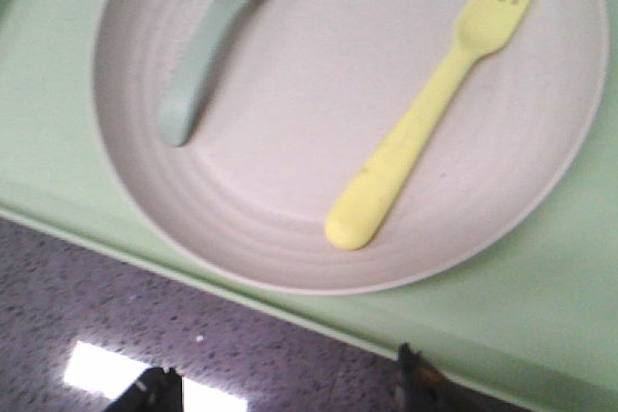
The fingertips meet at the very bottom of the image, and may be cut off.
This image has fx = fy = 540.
[request] Which way is the fork at x=486, y=22 from the fingertips, left or right, and how far? Roughly is fine.
[reply] The left/right gap between the gripper fingers and the fork at x=486, y=22 measures 10 centimetres to the right.
[request] Which way is the tray at x=528, y=322 from the fingertips, left or right, and how far? Roughly is fine.
[reply] The left/right gap between the gripper fingers and the tray at x=528, y=322 measures 10 centimetres to the right.
[request] how much do i slide the jaws over and up or down so they're lined up on the plate at x=318, y=78
Roughly is fine.
[reply] The end effector points straight at the plate at x=318, y=78 after shifting 2 centimetres to the right and 6 centimetres up.
[request] What forward distance along the approach axis separates the fingertips from the fork at x=486, y=22? Roughly is fine.
[reply] For the fingertips to be even with the fork at x=486, y=22, the arm must advance 18 centimetres.
